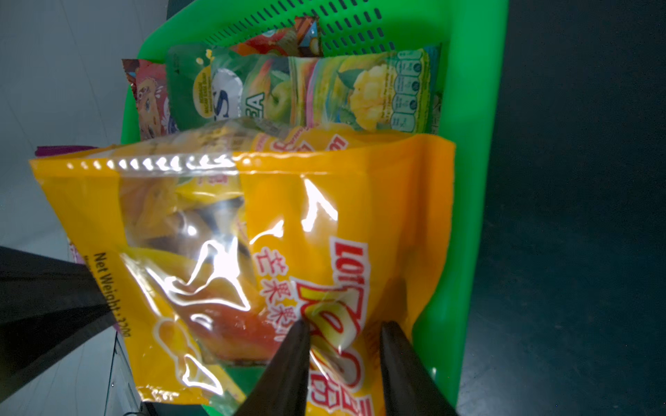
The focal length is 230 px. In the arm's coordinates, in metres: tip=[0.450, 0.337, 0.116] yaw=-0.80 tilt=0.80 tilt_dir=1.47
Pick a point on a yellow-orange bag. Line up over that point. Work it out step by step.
Yellow-orange bag: at (234, 230)
Where the gripper would land: (346, 340)
Gap right in the image ≈ -0.029 m
Gap up in the image ≈ 0.041 m
Image right, in the arm's axes = (cos(yaw), sin(yaw)) = (cos(-0.80), sin(-0.80)) = (0.697, -0.717)
Image up, in the arm's axes = (-sin(yaw), cos(yaw)) = (0.717, 0.697)
Move = gap right × image right + gap up × image up = -0.029 × (0.697, -0.717) + 0.041 × (0.717, 0.697) = (0.009, 0.049) m
Target = tip + move = (0.450, 0.337) + (0.009, 0.049) = (0.459, 0.386) m
Length of the move = √(0.009² + 0.049²) = 0.050 m
Lined up before the move (within 0.02 m)? 0.050 ≥ 0.02, so no
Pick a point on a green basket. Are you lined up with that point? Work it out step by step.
Green basket: at (364, 26)
Where the gripper would land: (346, 340)
Gap right in the image ≈ -0.011 m (as if seen from straight overhead; perspective puts the point's pixel right of the landing spot)
Gap up in the image ≈ 0.168 m
Image right, in the arm's axes = (cos(yaw), sin(yaw)) = (cos(-0.80), sin(-0.80)) = (0.697, -0.717)
Image up, in the arm's axes = (-sin(yaw), cos(yaw)) = (0.717, 0.697)
Move = gap right × image right + gap up × image up = -0.011 × (0.697, -0.717) + 0.168 × (0.717, 0.697) = (0.113, 0.125) m
Target = tip + move = (0.450, 0.337) + (0.113, 0.125) = (0.563, 0.462) m
Length of the move = √(0.113² + 0.125²) = 0.169 m
Lined up (within 0.02 m)? 0.169 ≥ 0.02, so no
